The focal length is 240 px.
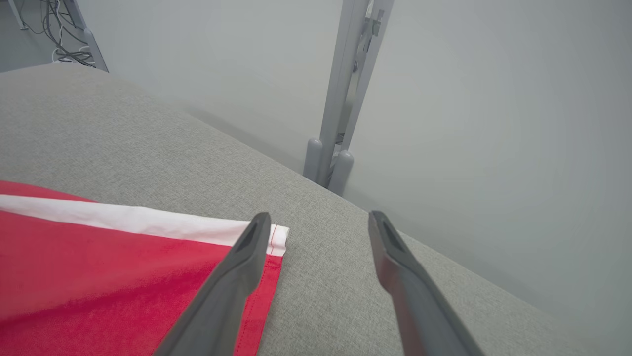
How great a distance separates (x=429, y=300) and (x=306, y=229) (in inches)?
7.31

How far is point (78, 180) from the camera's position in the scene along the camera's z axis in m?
0.237

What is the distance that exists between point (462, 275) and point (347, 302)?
0.137 m

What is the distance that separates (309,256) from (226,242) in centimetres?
7.5

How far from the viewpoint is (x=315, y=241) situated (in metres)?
0.239

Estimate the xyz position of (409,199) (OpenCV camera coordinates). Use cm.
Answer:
(16.4, 0.1, 43.0)

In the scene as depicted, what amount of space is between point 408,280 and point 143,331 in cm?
18.0

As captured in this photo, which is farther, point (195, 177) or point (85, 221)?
point (195, 177)

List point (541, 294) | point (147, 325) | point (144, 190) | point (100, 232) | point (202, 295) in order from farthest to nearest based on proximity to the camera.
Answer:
point (541, 294) → point (144, 190) → point (100, 232) → point (147, 325) → point (202, 295)

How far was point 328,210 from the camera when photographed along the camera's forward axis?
0.899 feet

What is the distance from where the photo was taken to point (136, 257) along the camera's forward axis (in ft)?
0.619

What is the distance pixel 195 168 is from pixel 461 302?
12.16 inches

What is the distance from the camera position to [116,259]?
18.5 centimetres

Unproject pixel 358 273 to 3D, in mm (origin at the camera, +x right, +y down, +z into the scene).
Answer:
(39, 68, 223)

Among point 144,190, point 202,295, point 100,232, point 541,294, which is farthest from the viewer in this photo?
point 541,294

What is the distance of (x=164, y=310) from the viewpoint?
17.0cm

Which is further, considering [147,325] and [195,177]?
[195,177]

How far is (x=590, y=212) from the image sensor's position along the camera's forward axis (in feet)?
0.969

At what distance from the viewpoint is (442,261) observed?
10.24 inches

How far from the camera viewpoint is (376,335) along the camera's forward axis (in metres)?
0.186

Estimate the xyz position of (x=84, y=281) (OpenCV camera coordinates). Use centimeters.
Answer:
(-16.6, 5.9, 16.9)

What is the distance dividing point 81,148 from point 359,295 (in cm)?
34.1

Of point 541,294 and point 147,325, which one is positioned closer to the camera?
point 147,325
